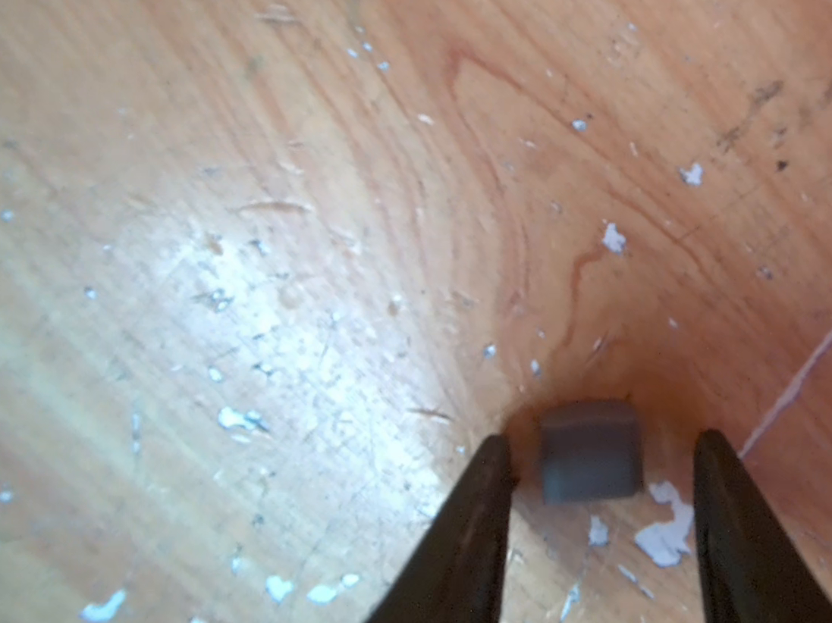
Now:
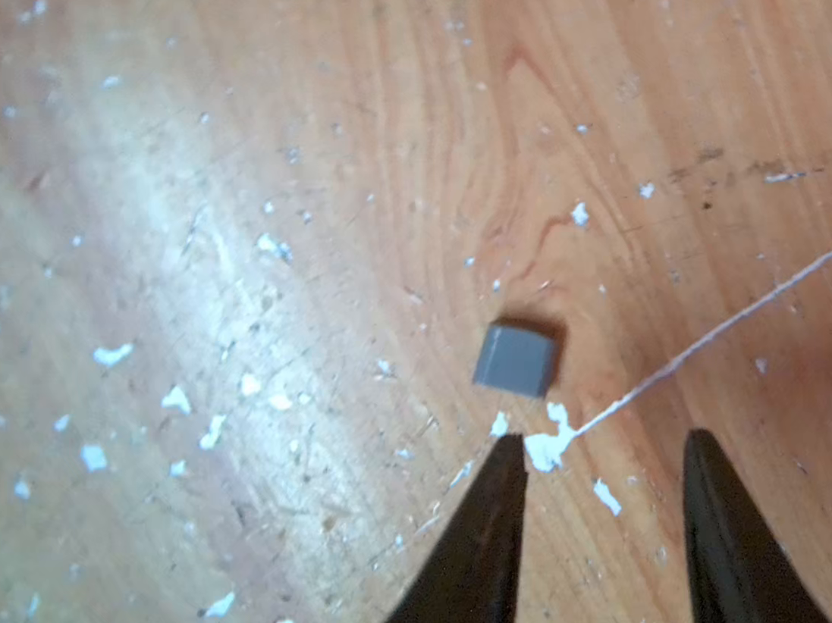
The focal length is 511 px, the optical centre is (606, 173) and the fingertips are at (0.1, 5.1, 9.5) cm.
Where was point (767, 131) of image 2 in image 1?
out of view
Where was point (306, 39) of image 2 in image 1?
[174, 143]
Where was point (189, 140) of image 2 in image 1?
[84, 328]
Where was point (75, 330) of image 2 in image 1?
[51, 596]
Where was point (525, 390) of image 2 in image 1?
[616, 482]
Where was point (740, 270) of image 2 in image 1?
out of view
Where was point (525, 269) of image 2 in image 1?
[565, 334]
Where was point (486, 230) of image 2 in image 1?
[498, 302]
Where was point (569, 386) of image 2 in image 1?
[670, 457]
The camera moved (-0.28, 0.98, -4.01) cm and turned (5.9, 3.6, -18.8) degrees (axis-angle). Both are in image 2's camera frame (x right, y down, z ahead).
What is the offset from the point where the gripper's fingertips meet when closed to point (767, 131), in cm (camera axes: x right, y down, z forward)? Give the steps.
Match in image 1: out of view, so can't triangulate
Estimated depth ≈ 13.8 cm
Right of the camera = (x - centre x) * depth / focal length = (767 - 606) * 13.8 / 511 = 4.3 cm
Down from the camera = (y - centre y) * depth / focal length = (131 - 173) * 13.8 / 511 = -1.1 cm
Offset = (right, down, depth) - fingertips = (4.3, -1.1, 13.8) - (0.1, 5.1, 9.5) = (4.2, -6.2, 4.3) cm
Would the fingertips close on that exact spot? no
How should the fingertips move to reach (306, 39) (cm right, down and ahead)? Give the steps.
Match in image 1: (174, 143)
Lens distortion: small
With the camera's turn undone = (174, 143) rotated by (-5.9, -3.6, 18.8) degrees = (150, 46)
Parallax in x = 150 - 306 = -156 px
Pixels from centre = 150 - 606 = -456 px
Depth = (focal length * move right - pixels from centre * move ahead) / parallax = (511 * (-0.28) - (-456) * (-4.01)) / (-156) = (-143.08 - 1828.56) / (-156) = -1971.64 / (-156) = 12.6 cm
Right of the camera ≈ -7.4 cm
Down from the camera ≈ -3.1 cm
Offset = (right, down, depth) - fingertips = (-7.4, -3.1, 12.6) - (0.1, 5.1, 9.5) = (-7.5, -8.2, 3.1) cm
Would the fingertips close on that exact spot? no
